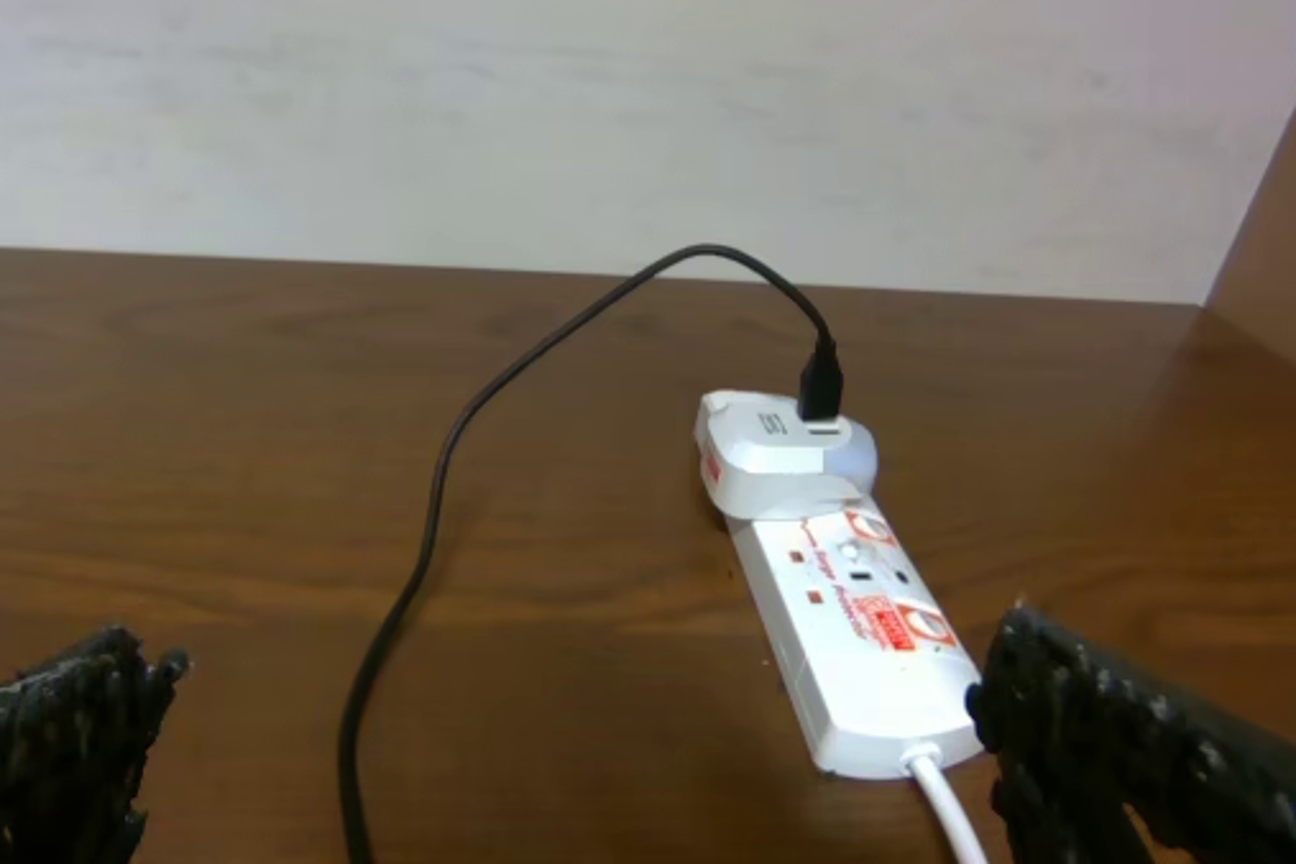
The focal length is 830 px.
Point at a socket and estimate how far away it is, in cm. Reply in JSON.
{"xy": [844, 635], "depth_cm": 28.9}
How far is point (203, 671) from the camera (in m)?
0.290
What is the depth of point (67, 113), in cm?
55.2
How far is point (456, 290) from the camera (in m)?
0.577
